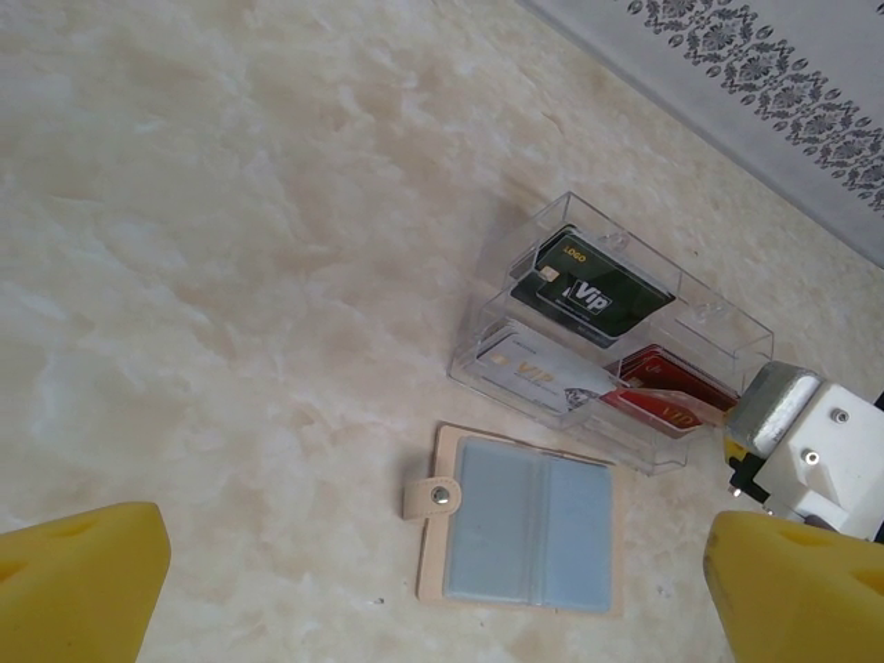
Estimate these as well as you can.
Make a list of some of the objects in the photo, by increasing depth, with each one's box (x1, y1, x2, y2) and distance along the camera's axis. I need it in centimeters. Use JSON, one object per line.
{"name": "green VIP card", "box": [512, 227, 674, 348], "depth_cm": 33.7}
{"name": "beige card holder wallet", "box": [403, 424, 622, 615], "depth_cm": 34.7}
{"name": "white VIP card", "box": [472, 320, 616, 414], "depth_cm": 34.7}
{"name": "clear acrylic card rack", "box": [449, 192, 774, 474], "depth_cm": 34.8}

